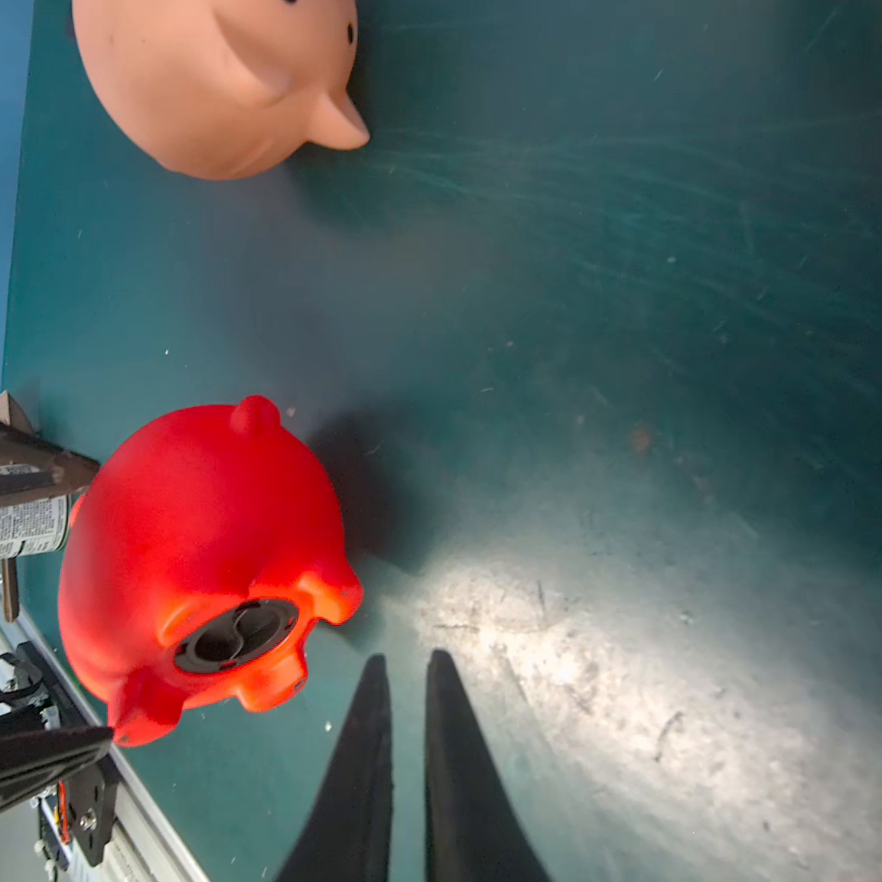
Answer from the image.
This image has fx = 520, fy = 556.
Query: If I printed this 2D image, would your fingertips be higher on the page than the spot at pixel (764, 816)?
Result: Yes
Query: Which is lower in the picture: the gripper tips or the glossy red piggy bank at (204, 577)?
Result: The gripper tips
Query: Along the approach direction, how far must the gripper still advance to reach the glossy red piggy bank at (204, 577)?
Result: Approx. 2.4 inches
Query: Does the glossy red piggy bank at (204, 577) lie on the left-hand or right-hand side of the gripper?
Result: Left
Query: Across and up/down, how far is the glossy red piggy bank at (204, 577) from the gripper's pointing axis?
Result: Left by 2.4 inches, then down by 1.2 inches
